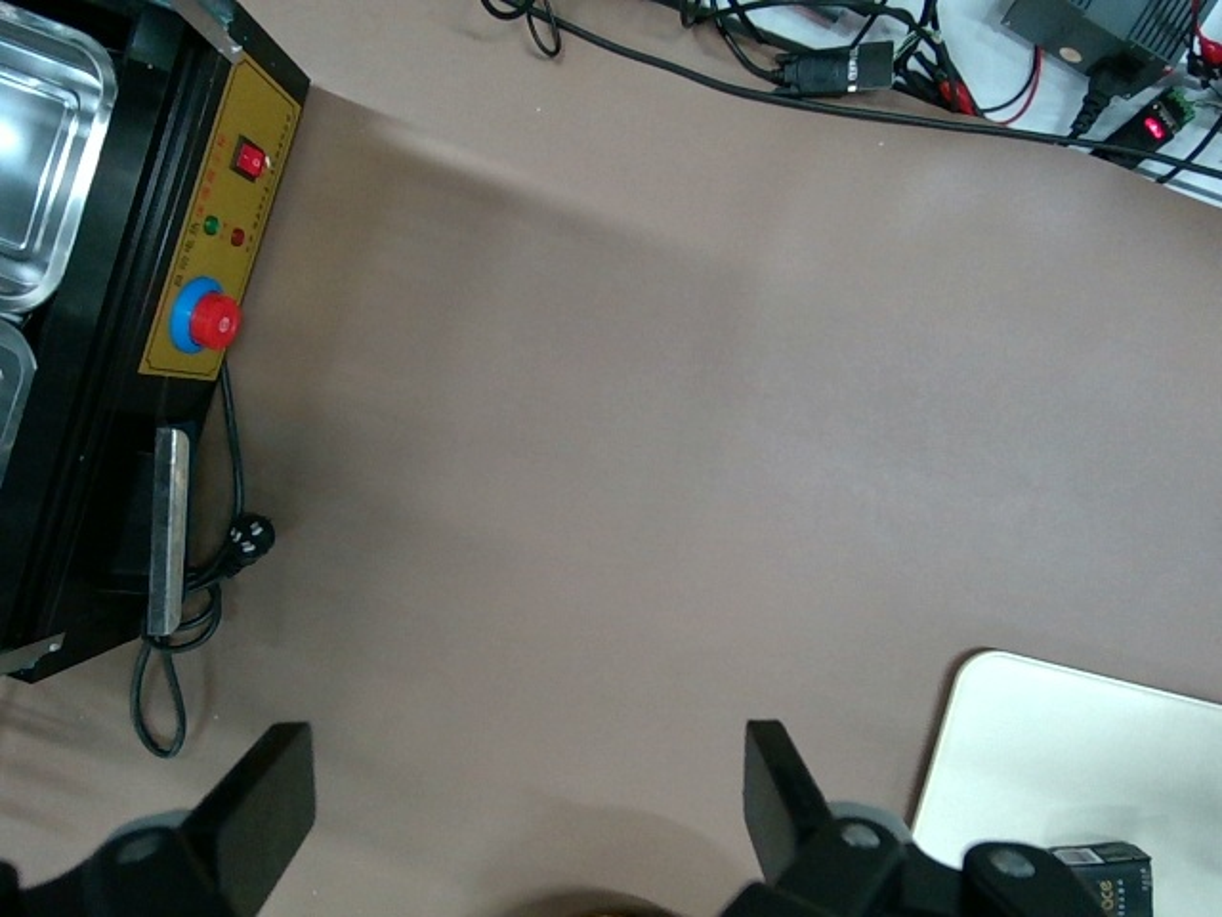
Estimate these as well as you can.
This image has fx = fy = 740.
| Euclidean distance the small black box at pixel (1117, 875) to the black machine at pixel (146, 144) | 0.860 m |
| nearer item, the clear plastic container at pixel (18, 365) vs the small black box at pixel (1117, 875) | the clear plastic container |
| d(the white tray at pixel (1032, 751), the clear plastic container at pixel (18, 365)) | 0.767 m |
